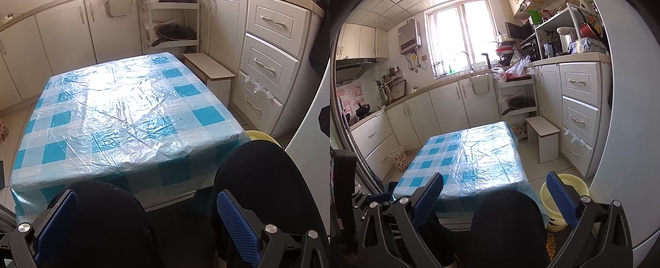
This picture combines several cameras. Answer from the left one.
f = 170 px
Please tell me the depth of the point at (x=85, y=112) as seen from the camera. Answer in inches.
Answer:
about 15.3 inches
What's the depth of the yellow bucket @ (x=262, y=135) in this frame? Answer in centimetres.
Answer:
about 57.4 centimetres
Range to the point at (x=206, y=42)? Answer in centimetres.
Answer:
about 106.2 centimetres
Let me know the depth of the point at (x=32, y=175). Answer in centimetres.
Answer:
about 25.3 centimetres
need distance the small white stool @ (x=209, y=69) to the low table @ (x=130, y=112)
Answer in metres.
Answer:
about 0.714 metres
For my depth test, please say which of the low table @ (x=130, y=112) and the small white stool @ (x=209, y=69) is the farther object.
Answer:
the small white stool
